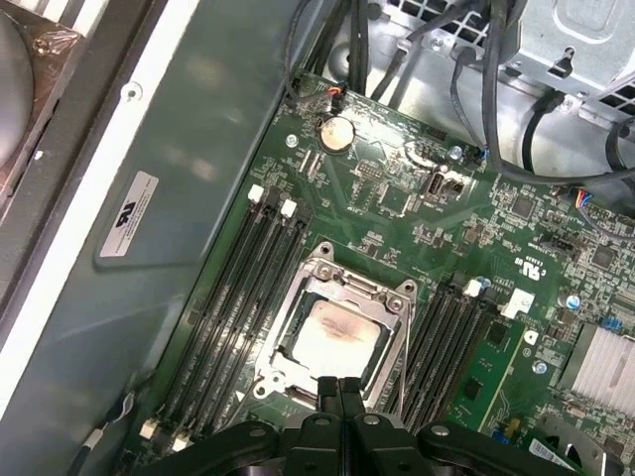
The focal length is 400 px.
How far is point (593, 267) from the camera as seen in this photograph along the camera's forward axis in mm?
240

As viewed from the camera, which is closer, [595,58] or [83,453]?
[595,58]

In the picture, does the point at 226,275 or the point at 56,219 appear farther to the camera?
the point at 226,275

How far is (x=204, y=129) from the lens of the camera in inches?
6.12

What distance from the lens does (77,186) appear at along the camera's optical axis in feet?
0.298

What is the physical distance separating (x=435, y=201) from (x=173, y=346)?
0.595 ft

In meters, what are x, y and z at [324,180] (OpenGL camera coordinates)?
(0.006, 0.037, -0.241)

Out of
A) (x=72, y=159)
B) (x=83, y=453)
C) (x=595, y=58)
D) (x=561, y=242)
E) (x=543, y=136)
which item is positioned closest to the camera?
(x=72, y=159)

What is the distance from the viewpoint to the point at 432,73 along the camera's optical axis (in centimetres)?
25.7

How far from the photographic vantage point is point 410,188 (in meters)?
0.241

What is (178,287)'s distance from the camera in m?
0.215

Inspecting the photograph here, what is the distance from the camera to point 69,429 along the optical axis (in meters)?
0.164

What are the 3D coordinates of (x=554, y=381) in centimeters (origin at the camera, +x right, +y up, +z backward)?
(14.6, -8.5, -23.8)

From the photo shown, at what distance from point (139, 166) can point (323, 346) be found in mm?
150

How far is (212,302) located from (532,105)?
24.0 cm

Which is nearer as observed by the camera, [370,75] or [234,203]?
[234,203]

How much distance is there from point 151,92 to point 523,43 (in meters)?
0.150

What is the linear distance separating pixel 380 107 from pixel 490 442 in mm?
196

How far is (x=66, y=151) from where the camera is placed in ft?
0.295

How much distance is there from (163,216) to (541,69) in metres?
0.168

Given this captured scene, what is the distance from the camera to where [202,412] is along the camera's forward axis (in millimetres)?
234

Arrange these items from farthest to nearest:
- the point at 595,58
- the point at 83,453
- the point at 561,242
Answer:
the point at 561,242, the point at 83,453, the point at 595,58

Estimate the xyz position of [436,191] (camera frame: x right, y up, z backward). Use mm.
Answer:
(70, 29, -229)
